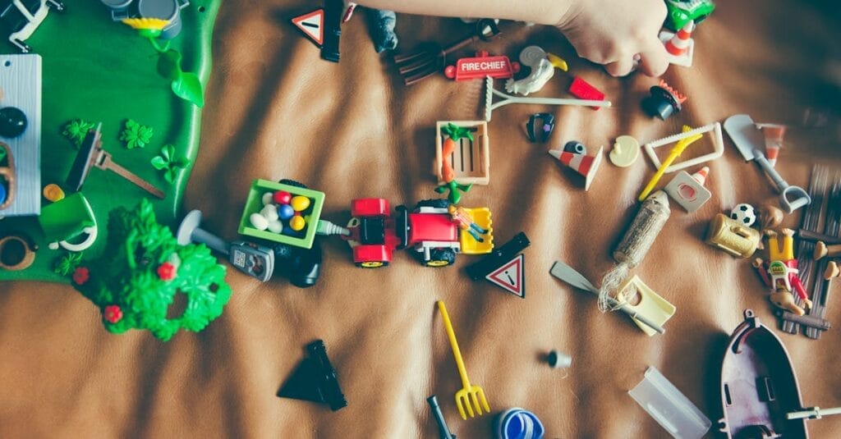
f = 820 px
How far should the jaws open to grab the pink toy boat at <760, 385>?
0.042 metres or so.
